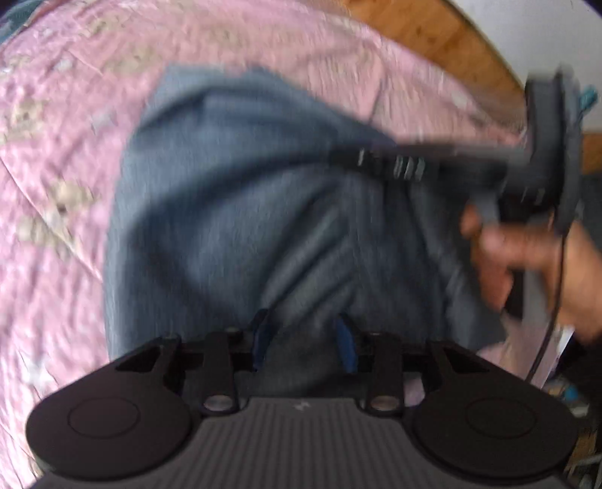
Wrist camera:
Query: Say whether point [430, 152] sits closer to the lens than point [209, 164] does.
Result: Yes.
Query: Please tell me the depth of point [504, 87] as seen from the camera.
Result: 601 millimeters.
Query: Is point [126, 348] less than 200 millimeters away from where the picture was taken?
Result: Yes.
Query: point [247, 424] or point [202, 284] nearer to camera
Result: Point [247, 424].
Query: what is distance between point [202, 284] and point [430, 152]
Result: 153 millimeters.
Query: Are the camera and point [525, 166] separated by more than 90 millimeters?
Result: Yes.
